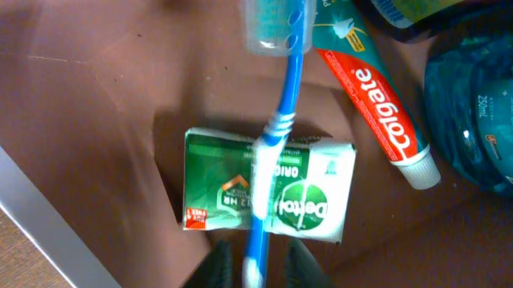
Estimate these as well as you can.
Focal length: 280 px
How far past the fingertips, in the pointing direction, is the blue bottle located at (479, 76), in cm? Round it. approx. 5 centimetres
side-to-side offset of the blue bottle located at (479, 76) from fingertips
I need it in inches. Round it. 4 inches right
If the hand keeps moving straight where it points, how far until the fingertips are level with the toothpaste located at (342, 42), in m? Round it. approx. 0.07 metres
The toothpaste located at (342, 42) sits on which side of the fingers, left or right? right
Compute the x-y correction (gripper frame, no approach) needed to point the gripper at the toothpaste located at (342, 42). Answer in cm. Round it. 4 centimetres right; 6 centimetres up
